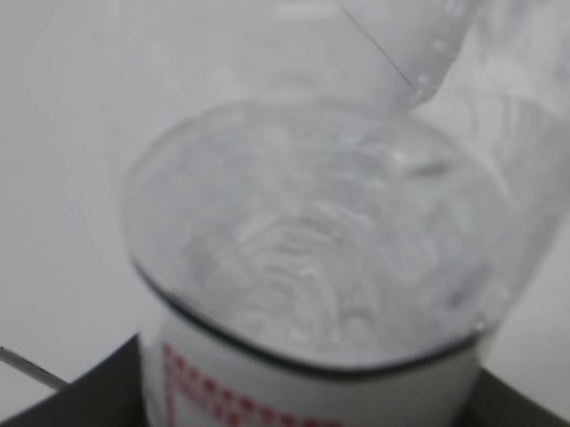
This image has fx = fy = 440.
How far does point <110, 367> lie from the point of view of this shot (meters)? 0.082 meters
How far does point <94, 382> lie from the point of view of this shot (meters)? 0.077 meters
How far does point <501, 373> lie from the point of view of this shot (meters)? 0.203 meters
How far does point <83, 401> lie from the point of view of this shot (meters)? 0.071 meters
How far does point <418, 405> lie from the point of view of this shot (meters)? 0.087 meters
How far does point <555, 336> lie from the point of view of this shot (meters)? 0.195 meters
